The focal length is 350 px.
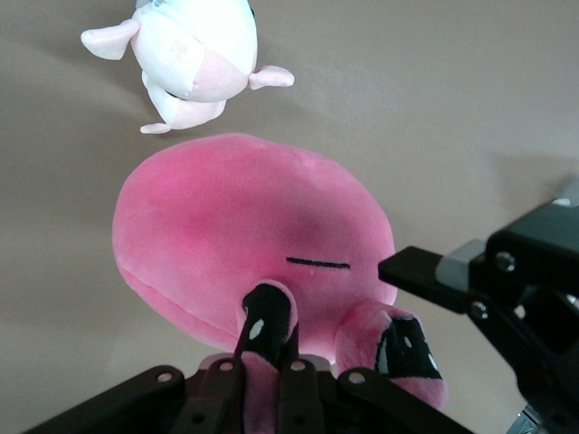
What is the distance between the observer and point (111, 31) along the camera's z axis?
0.837 feet

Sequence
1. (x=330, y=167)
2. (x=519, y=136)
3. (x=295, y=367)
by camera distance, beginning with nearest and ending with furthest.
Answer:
(x=295, y=367), (x=330, y=167), (x=519, y=136)

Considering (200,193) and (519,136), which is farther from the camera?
(519,136)

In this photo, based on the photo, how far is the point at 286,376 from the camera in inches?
4.38

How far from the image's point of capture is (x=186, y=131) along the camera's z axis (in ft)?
1.433

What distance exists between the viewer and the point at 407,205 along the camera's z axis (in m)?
0.587

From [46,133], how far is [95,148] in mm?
50

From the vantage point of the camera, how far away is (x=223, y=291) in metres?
0.168

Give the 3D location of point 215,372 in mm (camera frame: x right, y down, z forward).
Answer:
(-25, 50, 114)

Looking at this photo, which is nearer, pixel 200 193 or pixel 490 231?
pixel 200 193

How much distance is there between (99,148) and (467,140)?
21.47 inches

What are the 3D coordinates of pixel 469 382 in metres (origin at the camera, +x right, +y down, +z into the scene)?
(0.428, 0.390, 0.841)

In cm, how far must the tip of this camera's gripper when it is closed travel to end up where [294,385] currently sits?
6.3

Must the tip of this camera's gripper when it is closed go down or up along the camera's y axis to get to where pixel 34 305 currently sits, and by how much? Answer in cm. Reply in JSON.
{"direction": "down", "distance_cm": 4.9}

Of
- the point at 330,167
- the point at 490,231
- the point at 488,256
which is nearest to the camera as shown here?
the point at 488,256

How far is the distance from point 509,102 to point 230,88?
500 mm

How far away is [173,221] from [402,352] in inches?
4.87

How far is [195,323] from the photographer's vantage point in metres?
0.173

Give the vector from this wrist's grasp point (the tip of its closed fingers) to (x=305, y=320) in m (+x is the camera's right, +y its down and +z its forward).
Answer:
(0.016, -0.015, 0.002)

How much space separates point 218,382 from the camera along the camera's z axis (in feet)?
0.353

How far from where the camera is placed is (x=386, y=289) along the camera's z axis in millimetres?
183

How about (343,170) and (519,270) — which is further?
(343,170)

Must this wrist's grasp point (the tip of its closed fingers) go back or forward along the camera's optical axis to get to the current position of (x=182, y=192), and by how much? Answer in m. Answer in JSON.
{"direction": "forward", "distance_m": 0.019}

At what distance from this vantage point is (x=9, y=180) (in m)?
0.399

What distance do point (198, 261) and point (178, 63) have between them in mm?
176

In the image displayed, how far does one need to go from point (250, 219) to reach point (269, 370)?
0.080m

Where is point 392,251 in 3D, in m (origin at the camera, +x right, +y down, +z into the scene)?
(0.056, 0.018, 0.198)
